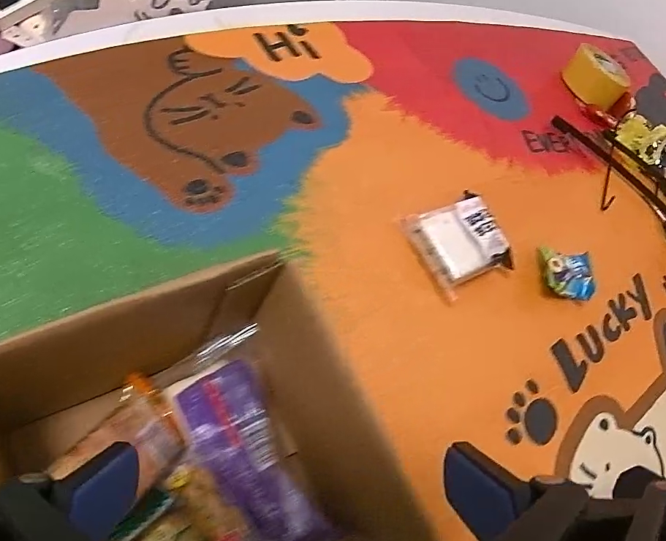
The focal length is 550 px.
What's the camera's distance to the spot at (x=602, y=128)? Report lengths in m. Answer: The camera is 0.58 metres from the spot at (x=602, y=128).
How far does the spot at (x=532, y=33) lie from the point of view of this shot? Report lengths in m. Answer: Roughly 0.64 metres from the viewpoint.
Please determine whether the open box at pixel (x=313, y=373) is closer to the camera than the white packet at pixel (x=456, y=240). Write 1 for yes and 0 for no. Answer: 1
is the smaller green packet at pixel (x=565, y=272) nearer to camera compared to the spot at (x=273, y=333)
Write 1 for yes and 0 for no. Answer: 0
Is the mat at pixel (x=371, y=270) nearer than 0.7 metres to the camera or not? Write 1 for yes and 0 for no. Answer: 1
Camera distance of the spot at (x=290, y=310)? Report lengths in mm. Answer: It's 236 millimetres away.
